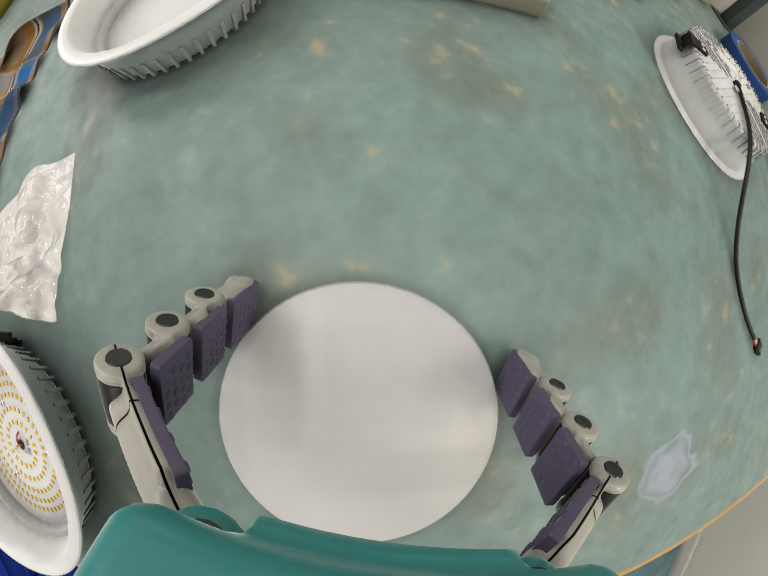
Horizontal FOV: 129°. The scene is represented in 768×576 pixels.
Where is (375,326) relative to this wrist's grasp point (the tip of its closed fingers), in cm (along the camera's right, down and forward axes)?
(-0.3, -0.6, -0.2)

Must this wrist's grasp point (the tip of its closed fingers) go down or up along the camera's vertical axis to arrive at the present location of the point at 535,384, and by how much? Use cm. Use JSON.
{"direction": "down", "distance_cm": 1.8}

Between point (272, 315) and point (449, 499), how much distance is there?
122 mm

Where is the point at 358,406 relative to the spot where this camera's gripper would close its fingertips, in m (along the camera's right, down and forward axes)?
(-0.011, 0.029, -0.006)

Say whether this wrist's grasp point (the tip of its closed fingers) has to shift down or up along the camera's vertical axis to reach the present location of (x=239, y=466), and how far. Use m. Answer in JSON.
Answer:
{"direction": "down", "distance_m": 0.062}

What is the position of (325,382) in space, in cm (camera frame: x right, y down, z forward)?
(-2.5, 4.1, 14.2)

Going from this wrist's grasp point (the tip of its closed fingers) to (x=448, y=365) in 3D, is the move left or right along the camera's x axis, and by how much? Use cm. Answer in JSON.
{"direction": "right", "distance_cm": 2.9}

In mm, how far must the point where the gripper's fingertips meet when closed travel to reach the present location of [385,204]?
63

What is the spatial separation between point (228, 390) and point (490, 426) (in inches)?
4.82

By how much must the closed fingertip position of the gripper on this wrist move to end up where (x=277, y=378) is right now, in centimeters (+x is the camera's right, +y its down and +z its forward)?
(-4.6, 1.7, -0.7)

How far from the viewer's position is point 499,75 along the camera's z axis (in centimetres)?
17.1

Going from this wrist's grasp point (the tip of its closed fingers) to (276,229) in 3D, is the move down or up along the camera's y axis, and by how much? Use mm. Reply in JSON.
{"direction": "up", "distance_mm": 50}

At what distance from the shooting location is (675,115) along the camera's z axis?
18.5 centimetres

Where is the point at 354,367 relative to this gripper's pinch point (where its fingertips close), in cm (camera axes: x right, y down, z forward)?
(-1.2, 1.2, -0.4)

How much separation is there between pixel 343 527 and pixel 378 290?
0.386ft

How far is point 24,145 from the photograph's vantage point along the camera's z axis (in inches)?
5.60

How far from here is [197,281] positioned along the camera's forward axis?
5.88 inches

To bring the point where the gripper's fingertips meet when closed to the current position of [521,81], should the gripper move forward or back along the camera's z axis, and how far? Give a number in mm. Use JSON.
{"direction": "forward", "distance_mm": 24}

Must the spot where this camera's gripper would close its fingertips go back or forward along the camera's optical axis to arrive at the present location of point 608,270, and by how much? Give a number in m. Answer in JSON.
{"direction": "forward", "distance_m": 0.019}

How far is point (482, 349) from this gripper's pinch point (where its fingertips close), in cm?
4.9
